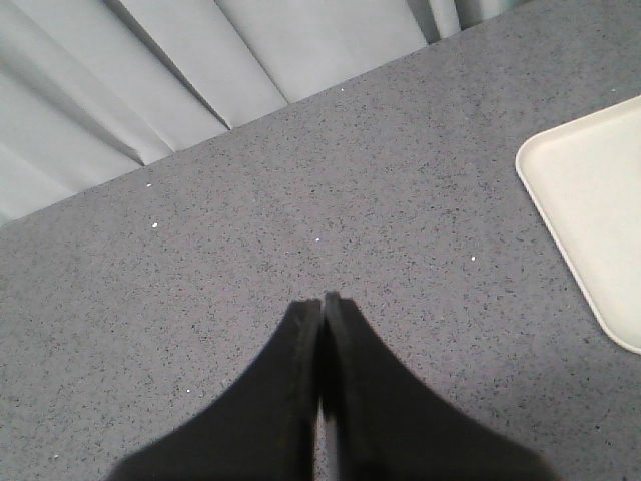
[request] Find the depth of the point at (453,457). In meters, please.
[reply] That's 0.060 meters.
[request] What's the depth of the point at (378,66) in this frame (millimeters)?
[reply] It's 622 millimeters away.
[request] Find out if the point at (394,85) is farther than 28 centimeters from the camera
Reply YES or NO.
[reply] YES.
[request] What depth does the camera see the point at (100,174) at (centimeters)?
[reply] About 69.8 centimeters from the camera.
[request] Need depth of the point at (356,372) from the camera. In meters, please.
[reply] 0.082 meters or so.
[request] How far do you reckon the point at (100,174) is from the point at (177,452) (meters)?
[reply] Roughly 0.707 meters in a straight line.
